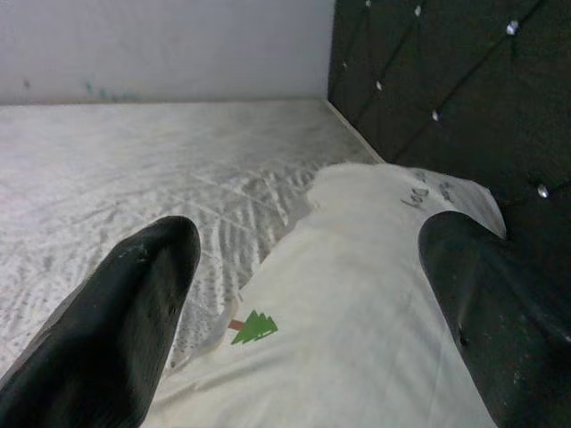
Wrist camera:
**Question:** How far does the point at x=362, y=144 lie from the point of view of this shot?
**Answer:** Roughly 104.1 cm.

**Question:** How far does the camera sit from the point at x=426, y=369?
**Answer:** Estimated at 29.0 cm.

**Question:** Say whether the point at x=479, y=187 is located less than 20 cm from the camera that shot this. Write 1 for yes and 0 for no.
**Answer:** 0

**Question:** is the point at x=95, y=290 closer than 10 cm to the camera
Write 1 for yes and 0 for no.
**Answer:** 1

**Question:** Tell me which of the point at x=269, y=152 and the point at x=516, y=308 is more distant from the lens.
**Answer:** Farther: the point at x=269, y=152

**Question:** From the camera, how far is the point at x=503, y=85?
**Answer:** 55.6 cm or so.

